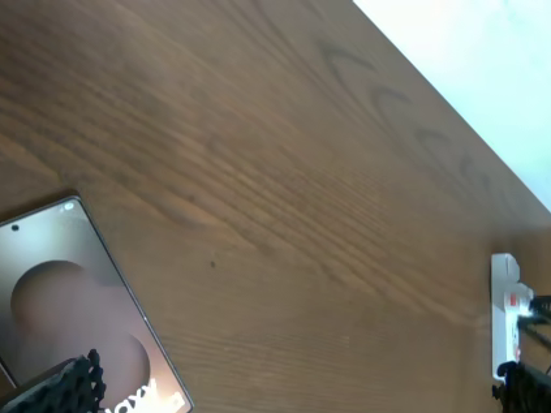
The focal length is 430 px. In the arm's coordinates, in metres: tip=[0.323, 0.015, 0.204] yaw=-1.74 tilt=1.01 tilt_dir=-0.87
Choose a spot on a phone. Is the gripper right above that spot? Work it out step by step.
Phone: at (30, 274)
Going straight down, the gripper lands at: (43, 356)
Error right in the image ≈ -0.014 m
Error up in the image ≈ 0.044 m
Image right, in the arm's axes = (cos(yaw), sin(yaw)) = (cos(-1.74), sin(-1.74)) = (-0.168, -0.986)
Image up, in the arm's axes = (-sin(yaw), cos(yaw)) = (0.986, -0.168)
Move = error right × image right + error up × image up = -0.014 × (-0.168, -0.986) + 0.044 × (0.986, -0.168) = (0.046, 0.006) m
Target = tip + move = (0.323, 0.015) + (0.046, 0.006) = (0.369, 0.021) m
Length of the move = √(0.046² + 0.006²) = 0.046 m
Lined up (within 0.02 m)? 0.046 ≥ 0.02, so no
